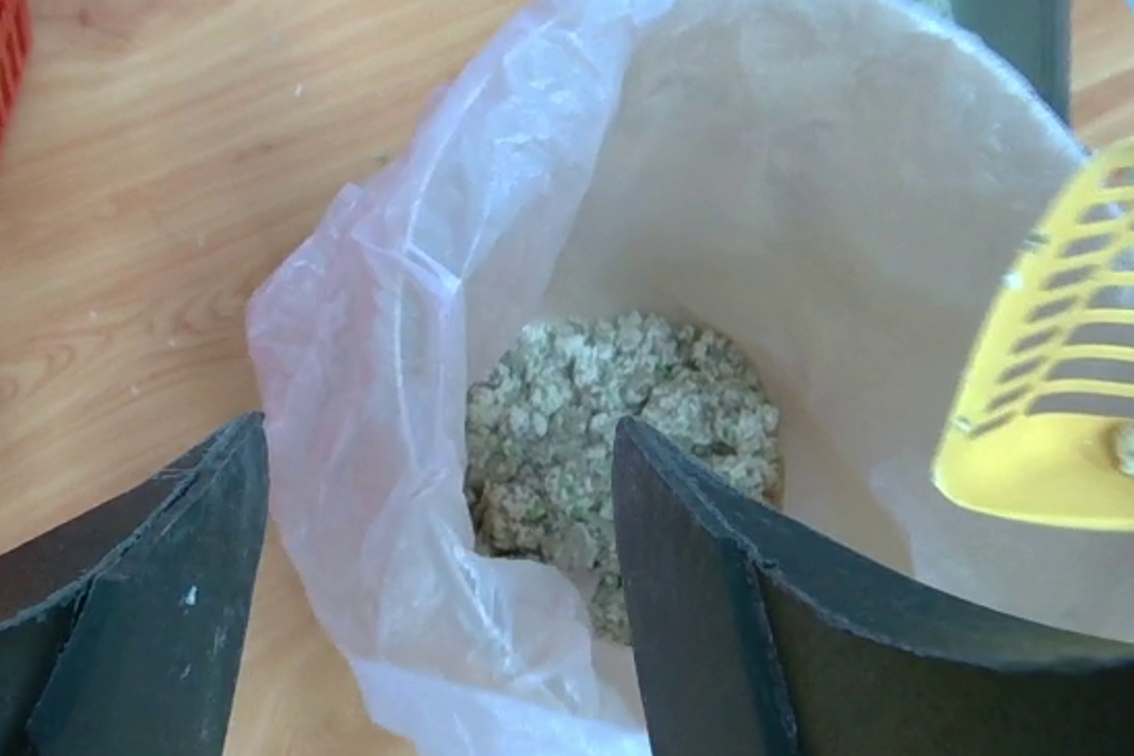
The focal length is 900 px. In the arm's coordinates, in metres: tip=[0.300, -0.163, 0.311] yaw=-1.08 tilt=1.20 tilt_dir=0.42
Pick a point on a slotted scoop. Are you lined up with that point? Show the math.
Slotted scoop: pixel (1128, 416)
Where the gripper would land if lowered vertically: (400, 474)
Gap right in the image: about 0.191 m
Gap up in the image: about 0.020 m
Image right, in the arm's axes = (cos(yaw), sin(yaw)) = (cos(-1.08), sin(-1.08)) = (0.471, -0.882)
Image up, in the arm's axes = (-sin(yaw), cos(yaw)) = (0.882, 0.471)
Move = gap right * image right + gap up * image up = 0.191 * (0.471, -0.882) + 0.020 * (0.882, 0.471) = (0.108, -0.159) m
New position = tip + move = (0.300, -0.163) + (0.108, -0.159) = (0.408, -0.322) m
Distance to move = sqrt(0.108^2 + (-0.159)^2) = 0.192 m
Lined up (within 0.02 m)? 0.192 >= 0.02, so no
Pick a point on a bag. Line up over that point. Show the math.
Bag: pixel (726, 147)
Where the gripper would land if lowered vertically: (400, 474)
Gap right in the image: about 0.134 m
Gap up in the image: about 0.140 m
Image right, in the arm's axes = (cos(yaw), sin(yaw)) = (cos(-1.08), sin(-1.08)) = (0.471, -0.882)
Image up, in the arm's axes = (-sin(yaw), cos(yaw)) = (0.882, 0.471)
Move = gap right * image right + gap up * image up = 0.134 * (0.471, -0.882) + 0.140 * (0.882, 0.471) = (0.187, -0.052) m
New position = tip + move = (0.300, -0.163) + (0.187, -0.052) = (0.487, -0.215) m
Distance to move = sqrt(0.187^2 + (-0.052)^2) = 0.194 m
Lined up already (within 0.02 m)? 0.194 >= 0.02, so no
